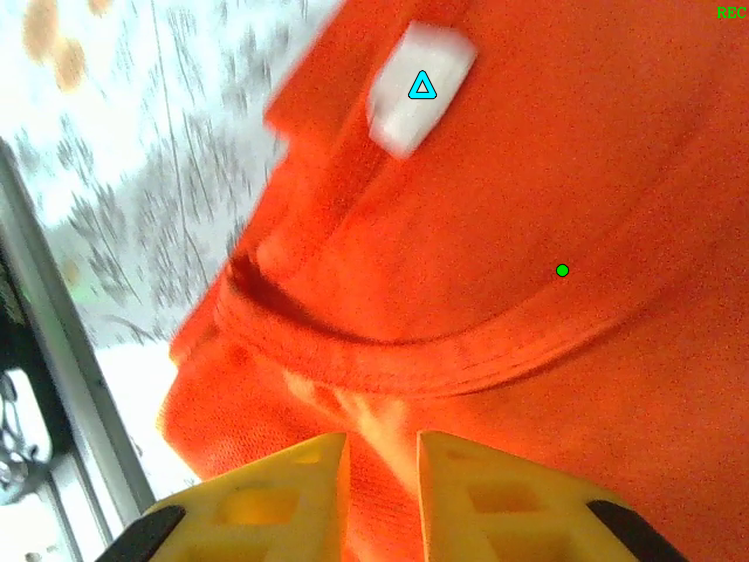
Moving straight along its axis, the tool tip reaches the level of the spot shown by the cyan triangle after 0.05 m.
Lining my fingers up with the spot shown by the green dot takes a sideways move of 0.04 m to the right.
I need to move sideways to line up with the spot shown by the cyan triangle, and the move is 0.01 m to the right.
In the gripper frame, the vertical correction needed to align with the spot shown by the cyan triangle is 0.07 m up.
